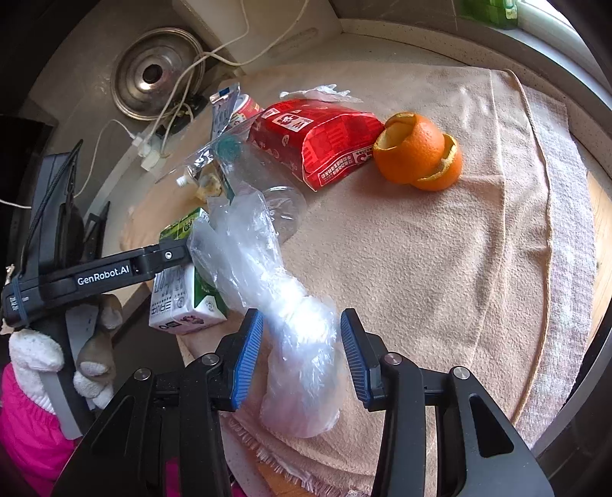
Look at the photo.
Say which is nearer to the lens: the spot at pixel <293, 174> or the spot at pixel <463, 210>.
Answer: the spot at pixel <463, 210>
From the camera, how far is the spot at pixel <404, 148>?
Answer: 0.129 m
How far back from the lens is the spot at pixel <222, 228>?
Answer: 0.140 m
